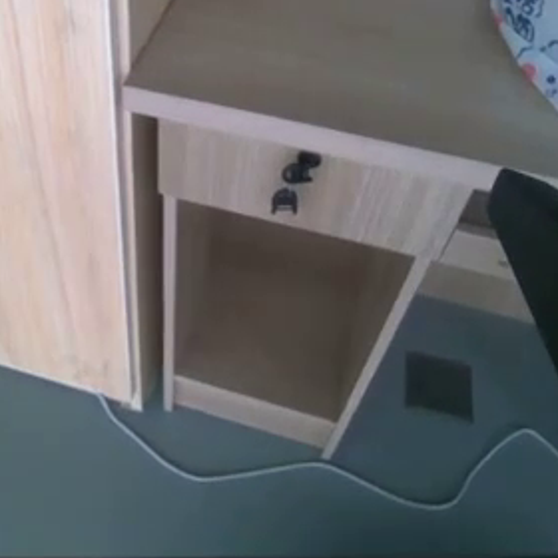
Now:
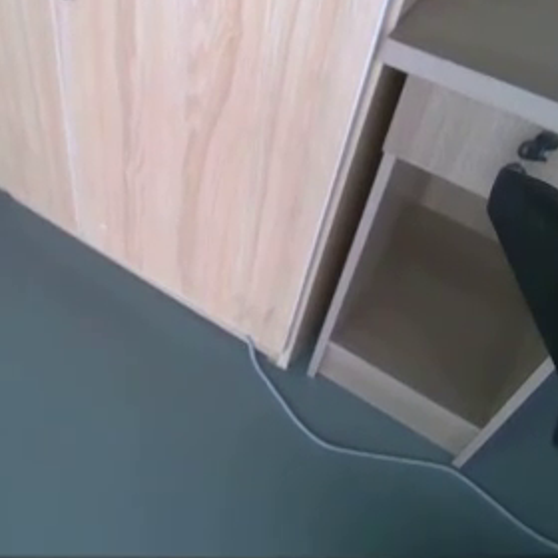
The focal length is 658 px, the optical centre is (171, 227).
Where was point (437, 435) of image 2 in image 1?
[300, 434]
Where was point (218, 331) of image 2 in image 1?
[63, 390]
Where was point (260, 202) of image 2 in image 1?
[56, 264]
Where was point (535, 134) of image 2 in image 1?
[294, 157]
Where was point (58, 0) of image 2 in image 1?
out of view
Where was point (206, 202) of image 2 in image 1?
[3, 273]
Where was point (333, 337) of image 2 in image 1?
[177, 371]
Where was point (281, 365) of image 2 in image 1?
[136, 408]
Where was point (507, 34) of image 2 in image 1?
[245, 56]
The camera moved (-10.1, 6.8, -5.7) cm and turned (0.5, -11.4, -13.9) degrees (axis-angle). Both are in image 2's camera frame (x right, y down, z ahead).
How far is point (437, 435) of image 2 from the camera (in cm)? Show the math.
In image 1: (300, 434)
Lens distortion: small
Corrected for the turn = (300, 434) rotated by (-0.5, 11.4, 13.9) degrees = (384, 494)
Disparity in y = 494 − 435 = 59 px
Pixels from centre = 494 − 227 = 267 px
Depth = (focal length × move down − pixels from centre × move ahead) ÷ disparity = (658 × 6.8 − 267 × (-5.7)) ÷ 59 = (4474.4 − (-1521.9)) ÷ 59 = 5996.3 ÷ 59 = 101.6 cm
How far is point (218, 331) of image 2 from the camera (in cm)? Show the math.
In image 1: (63, 390)
Lens distortion: small
Corrected for the turn = (63, 390) rotated by (-0.5, 11.4, 13.9) degrees = (158, 378)
Disparity in x = 158 − 218 = -60 px
Pixels from centre = 158 − 171 = -13 px
Depth = (focal length × move right − pixels from centre × move ahead) ÷ disparity = (658 × (-10.1) − (-13) × (-5.7)) ÷ (-60) = (-6645.8 − 74.1) ÷ (-60) = -6719.9 ÷ (-60) = 112.0 cm
